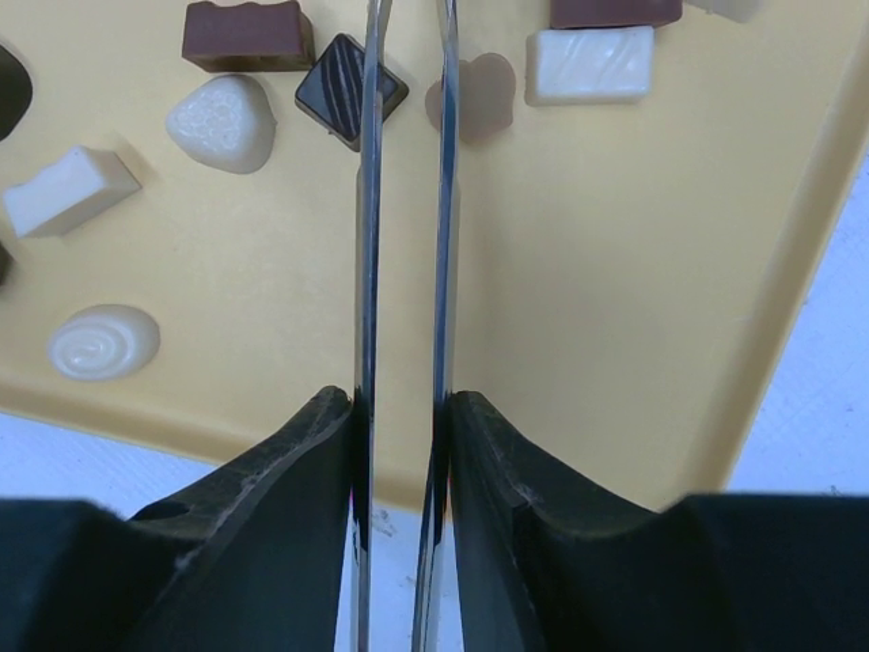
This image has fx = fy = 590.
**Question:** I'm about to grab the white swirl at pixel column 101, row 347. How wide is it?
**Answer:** It measures about 1.4 inches.

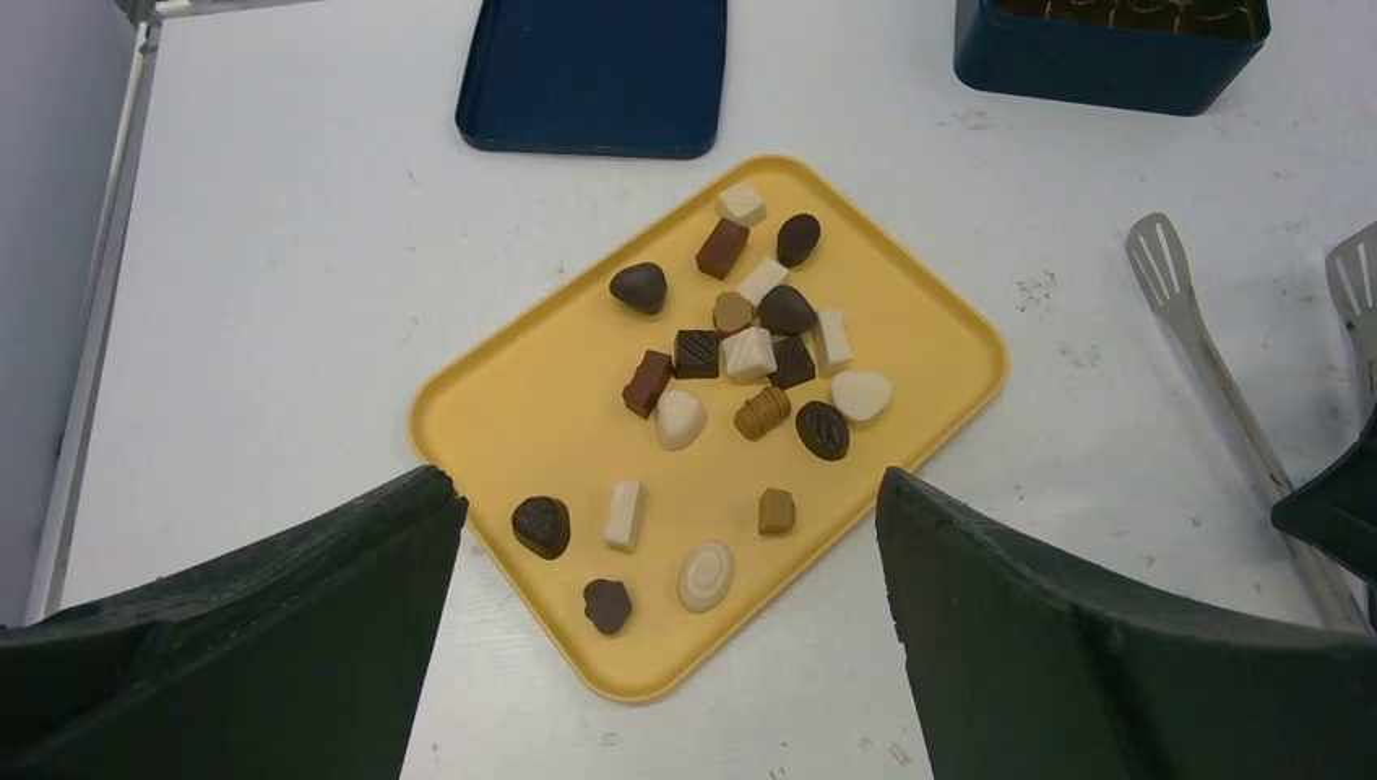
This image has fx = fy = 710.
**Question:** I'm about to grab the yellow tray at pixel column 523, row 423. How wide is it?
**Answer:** It measures about 12.1 inches.

